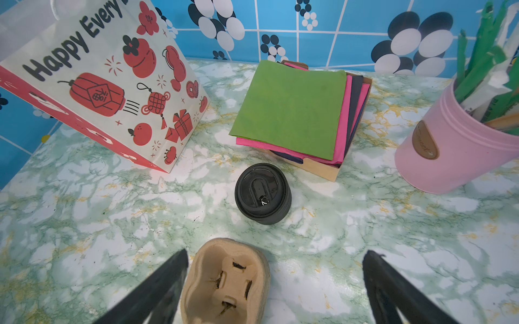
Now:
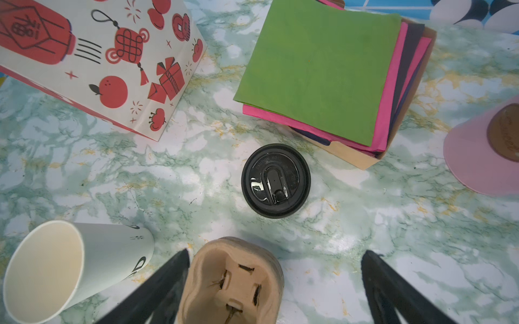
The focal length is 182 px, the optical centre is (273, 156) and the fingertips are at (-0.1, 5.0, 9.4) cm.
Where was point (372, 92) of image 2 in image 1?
[331, 122]
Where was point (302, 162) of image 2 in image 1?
[281, 174]
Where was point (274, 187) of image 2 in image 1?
[259, 193]
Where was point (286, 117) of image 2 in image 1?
[268, 143]
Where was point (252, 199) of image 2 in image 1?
[243, 206]
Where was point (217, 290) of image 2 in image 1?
[214, 288]
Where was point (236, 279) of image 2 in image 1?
[231, 277]
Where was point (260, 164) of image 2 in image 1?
[248, 177]
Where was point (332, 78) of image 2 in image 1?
[301, 115]
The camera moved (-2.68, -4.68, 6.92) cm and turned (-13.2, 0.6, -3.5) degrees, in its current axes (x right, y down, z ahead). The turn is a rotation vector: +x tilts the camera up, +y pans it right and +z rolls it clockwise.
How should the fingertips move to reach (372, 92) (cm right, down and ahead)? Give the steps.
Match in image 1: (331, 122)
Lens distortion: small
With the camera's turn undone = (331, 122) rotated by (13.2, -0.6, 3.5) degrees = (336, 80)
Parallax in x = 336 − 372 = -36 px
Pixels from centre = 336 − 273 = 63 px
Depth = (focal length × move right − pixels from centre × move ahead) ÷ parallax = (182 × (-2.68) − 63 × 6.92) ÷ (-36) = (-487.76 − 435.96) ÷ (-36) = -923.72 ÷ (-36) = 25.7 cm
Right of the camera ≈ 13.8 cm
Down from the camera ≈ -8.6 cm
From the fingertips = (right, down, depth) − fingertips = (13.8, -8.6, 25.7) − (-0.1, 5.0, 9.4) = (13.9, -13.6, 16.3) cm
Between the fingers? no
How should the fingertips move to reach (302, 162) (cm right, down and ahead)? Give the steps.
Match in image 1: (281, 174)
Lens distortion: small
With the camera's turn undone = (281, 174) rotated by (13.2, -0.6, 3.5) degrees = (279, 132)
Parallax in y = 132 − 162 = -30 px
Pixels from centre = 132 − 156 = -24 px
Depth = (focal length × move down − pixels from centre × move ahead) ÷ parallax = (182 × (-4.68) − (-24) × 6.92) ÷ (-30) = (-851.76 − (-166.08)) ÷ (-30) = -685.68 ÷ (-30) = 22.9 cm
Right of the camera ≈ 3.6 cm
Down from the camera ≈ 0.6 cm
From the fingertips = (right, down, depth) − fingertips = (3.6, 0.6, 22.9) − (-0.1, 5.0, 9.4) = (3.7, -4.4, 13.5) cm
Between the fingers? no
